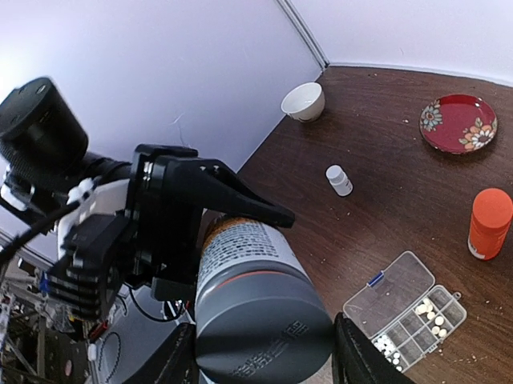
1. Measuring the orange bottle at pixel x=492, y=208's sideways offset from the gripper along the camera's left-to-right axis, is it negative or positive?
Positive
2. With x counting up from the image's left edge, would assigning the orange bottle at pixel x=492, y=208's x to the small white bottle at pixel x=339, y=180 by mistake give an x that is too small or too large?
Too large
3. Which sideways error, left or right from the camera's view, does the gripper have when the small white bottle at pixel x=339, y=180 is the reference?
Left
